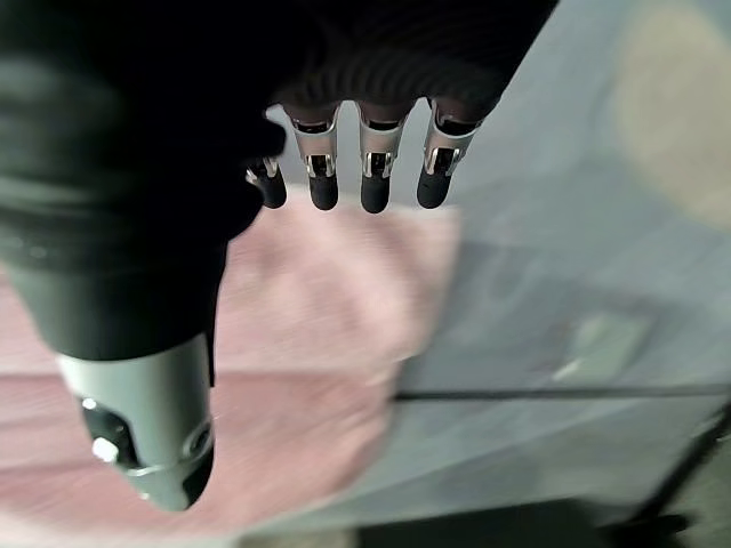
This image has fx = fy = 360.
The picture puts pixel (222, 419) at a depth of 33.5 centimeters.
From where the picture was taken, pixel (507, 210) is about 35.3 centimeters away.
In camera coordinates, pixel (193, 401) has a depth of 7.5 centimeters.
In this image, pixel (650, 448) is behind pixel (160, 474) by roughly 47.8 centimeters.
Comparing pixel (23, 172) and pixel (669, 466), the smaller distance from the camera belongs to pixel (23, 172).
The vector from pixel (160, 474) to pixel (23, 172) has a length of 6.8 centimeters.
